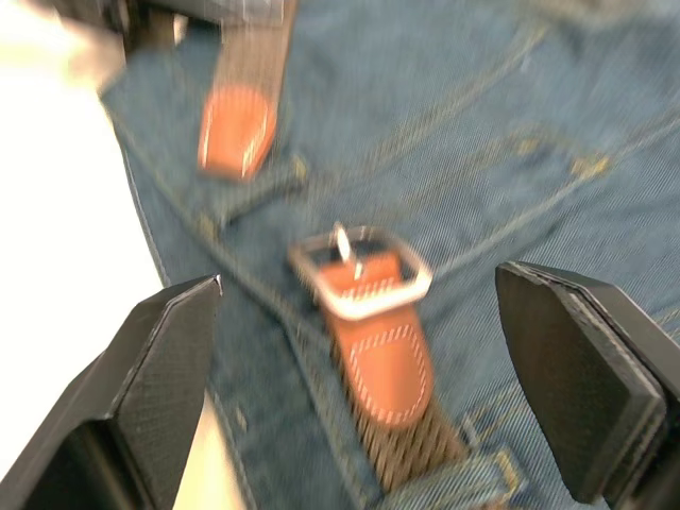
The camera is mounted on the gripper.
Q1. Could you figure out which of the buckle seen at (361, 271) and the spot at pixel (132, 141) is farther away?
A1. That would be the spot at pixel (132, 141).

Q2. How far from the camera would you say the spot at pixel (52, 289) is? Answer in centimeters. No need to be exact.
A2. About 20 centimeters from the camera.

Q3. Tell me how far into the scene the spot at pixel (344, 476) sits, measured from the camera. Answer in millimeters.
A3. Maybe 147 millimeters.

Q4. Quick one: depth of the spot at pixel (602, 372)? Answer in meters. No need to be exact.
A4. Its depth is about 0.06 meters.

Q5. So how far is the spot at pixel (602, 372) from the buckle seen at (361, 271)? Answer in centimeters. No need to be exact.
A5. Around 10 centimeters.

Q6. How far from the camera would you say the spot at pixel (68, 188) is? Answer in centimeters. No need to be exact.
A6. 23 centimeters.

